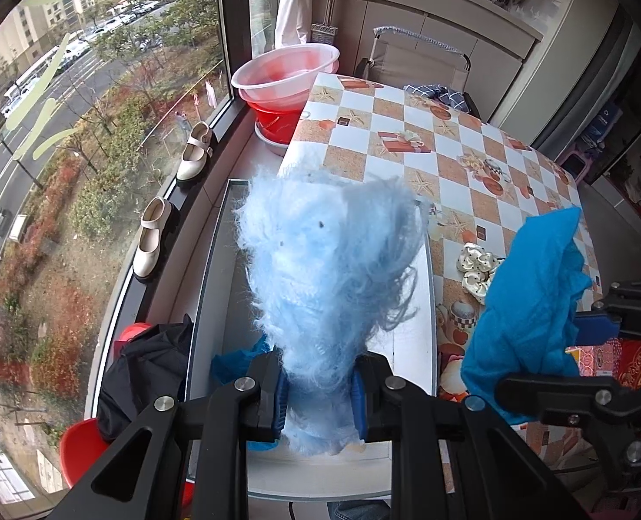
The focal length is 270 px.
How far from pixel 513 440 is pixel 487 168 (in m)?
0.554

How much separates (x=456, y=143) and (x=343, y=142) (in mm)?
251

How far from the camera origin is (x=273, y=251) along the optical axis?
0.212ft

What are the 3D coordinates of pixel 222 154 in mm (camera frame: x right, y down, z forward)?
(-382, -417, 941)

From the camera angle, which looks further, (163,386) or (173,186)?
(173,186)

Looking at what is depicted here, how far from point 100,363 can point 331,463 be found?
0.734 metres

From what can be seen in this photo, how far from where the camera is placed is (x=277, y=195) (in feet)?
0.204

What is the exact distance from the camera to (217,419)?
0.195ft

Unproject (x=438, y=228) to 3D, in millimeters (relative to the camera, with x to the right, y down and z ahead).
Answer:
(177, -47, 373)

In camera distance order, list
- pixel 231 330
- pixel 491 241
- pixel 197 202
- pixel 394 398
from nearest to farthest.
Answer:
pixel 394 398, pixel 231 330, pixel 491 241, pixel 197 202

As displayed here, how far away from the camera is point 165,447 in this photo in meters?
0.045

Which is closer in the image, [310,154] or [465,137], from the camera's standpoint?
[310,154]

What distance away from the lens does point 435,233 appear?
1.211 feet

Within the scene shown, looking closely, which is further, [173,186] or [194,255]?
[194,255]

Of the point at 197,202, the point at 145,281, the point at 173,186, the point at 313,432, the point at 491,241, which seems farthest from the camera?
the point at 197,202

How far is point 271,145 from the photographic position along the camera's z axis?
103.7 centimetres

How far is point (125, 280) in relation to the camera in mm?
643

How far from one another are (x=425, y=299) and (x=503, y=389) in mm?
161

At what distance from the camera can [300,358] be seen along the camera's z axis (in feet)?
0.251

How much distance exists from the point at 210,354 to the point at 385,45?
1.146 m

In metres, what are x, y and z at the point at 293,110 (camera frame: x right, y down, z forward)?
(-0.092, -0.519, 0.819)

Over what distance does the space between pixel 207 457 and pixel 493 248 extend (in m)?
0.457

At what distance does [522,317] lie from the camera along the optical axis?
7.2cm
